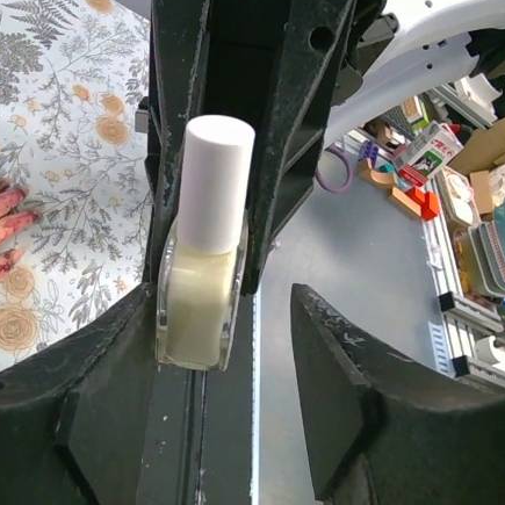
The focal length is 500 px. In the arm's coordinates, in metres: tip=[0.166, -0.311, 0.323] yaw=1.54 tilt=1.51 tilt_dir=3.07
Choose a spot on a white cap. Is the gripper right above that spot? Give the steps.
White cap: pixel (219, 136)
Going straight down, the gripper lands at: (223, 294)
Offset right in the picture ≈ -0.031 m
Offset up in the picture ≈ 0.008 m
Picture right, in the arm's axes = (cos(yaw), sin(yaw)) = (cos(1.54), sin(1.54)) = (0.031, 1.000)
Picture up, in the arm's axes = (-sin(yaw), cos(yaw)) = (-1.000, 0.031)
Move = offset right × picture right + offset up × picture up = -0.031 × (0.031, 1.000) + 0.008 × (-1.000, 0.031) = (-0.009, -0.031) m
Target = tip + move = (0.166, -0.311) + (-0.009, -0.031) = (0.157, -0.342) m
Length of the move = √((-0.009)² + (-0.031)²) = 0.032 m
Lined up (within 0.02 m)? 0.032 ≥ 0.02, so no
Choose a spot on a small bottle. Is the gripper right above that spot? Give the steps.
Small bottle: pixel (199, 283)
Going straight down, the gripper lands at: (223, 294)
Offset right in the picture ≈ -0.020 m
Offset up in the picture ≈ -0.013 m (measured in the arm's xy plane; from this camera angle, the point appears above the landing spot)
Picture right, in the arm's axes = (cos(yaw), sin(yaw)) = (cos(1.54), sin(1.54)) = (0.031, 1.000)
Picture up, in the arm's axes = (-sin(yaw), cos(yaw)) = (-1.000, 0.031)
Move = offset right × picture right + offset up × picture up = -0.020 × (0.031, 1.000) + (-0.013) × (-1.000, 0.031) = (0.012, -0.020) m
Target = tip + move = (0.166, -0.311) + (0.012, -0.020) = (0.178, -0.331) m
Length of the move = √(0.012² + (-0.020)²) = 0.023 m
Lined up (within 0.02 m)? 0.023 ≥ 0.02, so no
